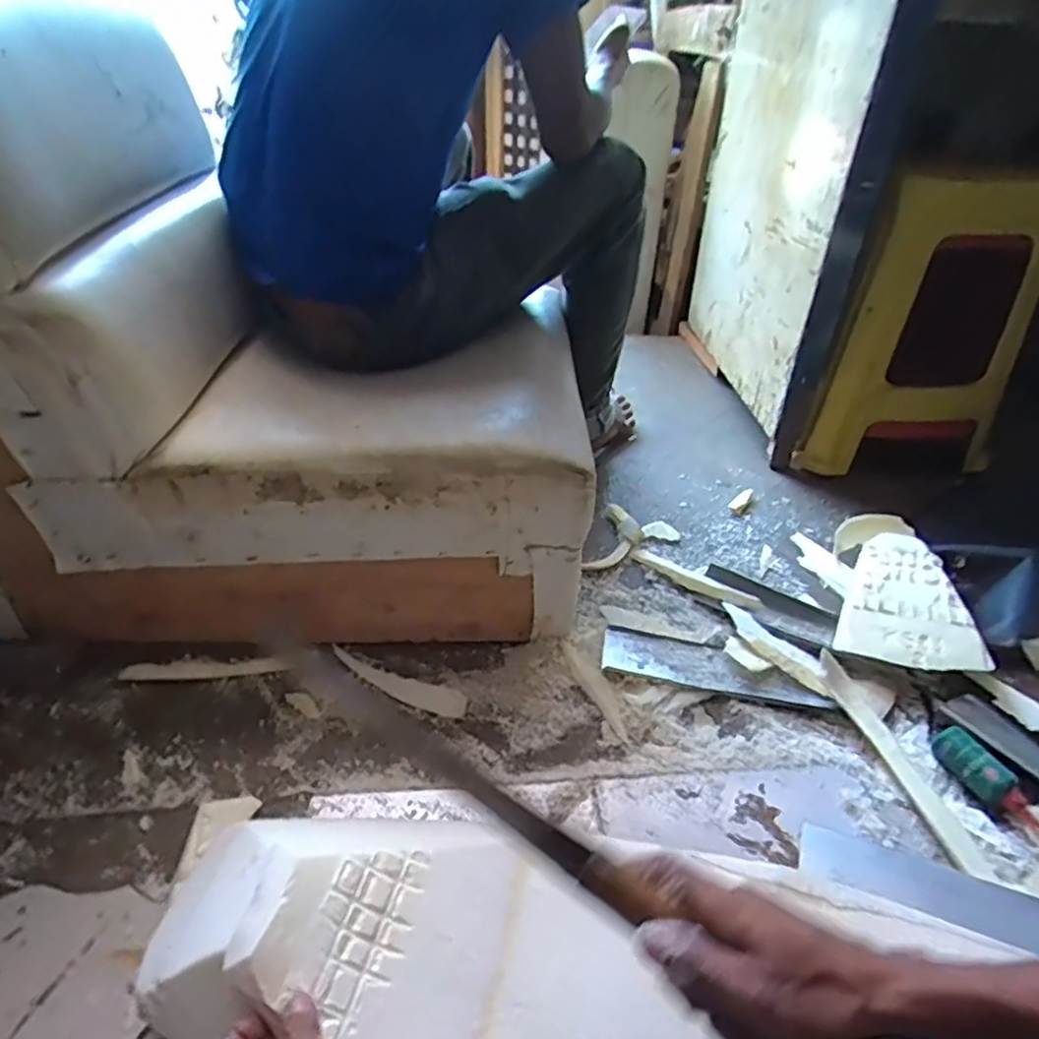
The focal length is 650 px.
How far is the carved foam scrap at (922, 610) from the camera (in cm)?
88.6
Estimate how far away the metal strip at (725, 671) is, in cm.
82.3
